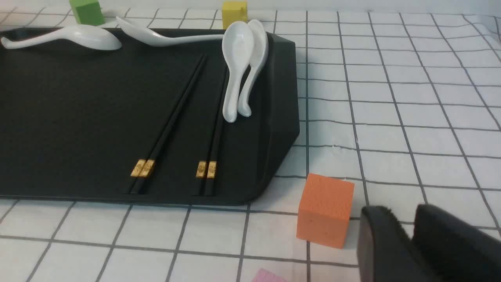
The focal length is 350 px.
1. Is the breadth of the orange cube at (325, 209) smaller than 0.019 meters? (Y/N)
N
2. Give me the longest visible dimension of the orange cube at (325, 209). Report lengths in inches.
1.9 inches
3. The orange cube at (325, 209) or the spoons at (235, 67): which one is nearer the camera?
the orange cube
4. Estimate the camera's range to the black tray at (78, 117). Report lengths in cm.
37.9 centimeters
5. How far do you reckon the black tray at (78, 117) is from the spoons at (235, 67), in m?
0.181 meters
